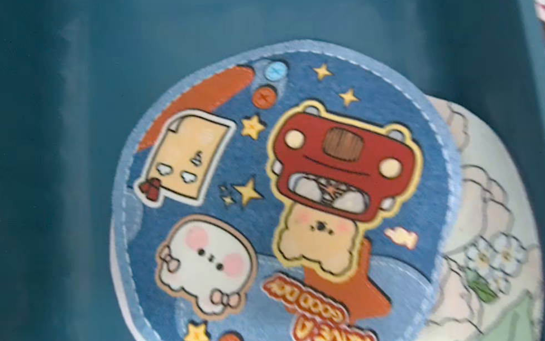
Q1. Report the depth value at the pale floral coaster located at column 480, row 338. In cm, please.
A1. 15.8 centimetres

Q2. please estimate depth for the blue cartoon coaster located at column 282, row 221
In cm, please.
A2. 18.9 centimetres

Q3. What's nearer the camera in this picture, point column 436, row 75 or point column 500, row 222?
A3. point column 500, row 222

